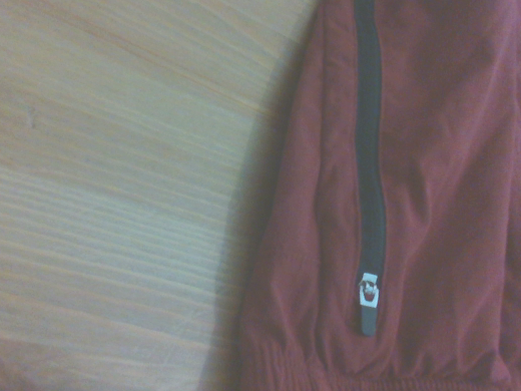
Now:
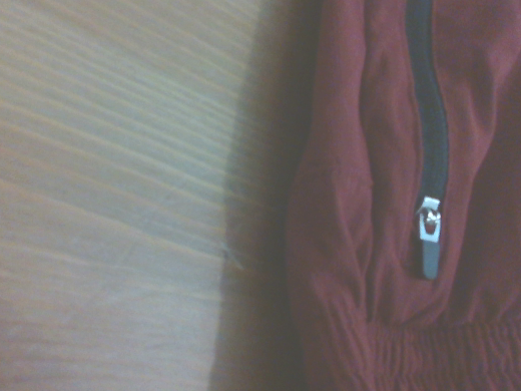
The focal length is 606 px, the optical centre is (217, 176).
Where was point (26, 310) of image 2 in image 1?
out of view
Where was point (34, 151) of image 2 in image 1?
[107, 291]
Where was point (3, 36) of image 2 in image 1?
[84, 217]
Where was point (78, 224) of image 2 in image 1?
[137, 337]
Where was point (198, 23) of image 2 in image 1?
[210, 180]
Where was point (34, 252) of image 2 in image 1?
[111, 360]
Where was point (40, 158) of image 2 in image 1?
[111, 296]
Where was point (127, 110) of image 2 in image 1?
[165, 252]
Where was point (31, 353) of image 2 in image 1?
out of view
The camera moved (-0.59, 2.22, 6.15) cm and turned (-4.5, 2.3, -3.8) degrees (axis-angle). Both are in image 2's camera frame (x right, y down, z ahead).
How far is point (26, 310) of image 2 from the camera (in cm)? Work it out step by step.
Match in image 1: out of view, so can't triangulate
Depth by eye ≈ 11.2 cm
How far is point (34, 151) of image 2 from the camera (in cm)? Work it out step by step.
Match in image 1: (107, 291)
Lens distortion: small
Without the rotation = (107, 291) rotated by (4.5, -2.3, 3.8) degrees = (77, 235)
Disparity in y = 235 − 151 = 84 px
Pixels from centre = 235 − 176 = 59 px
Depth = (focal length × move down − pixels from centre × move ahead) / disparity = (606 × 2.22 − 59 × 6.15) / 84 = (1345.32 − 362.85) / 84 = 982.47 / 84 = 11.7 cm
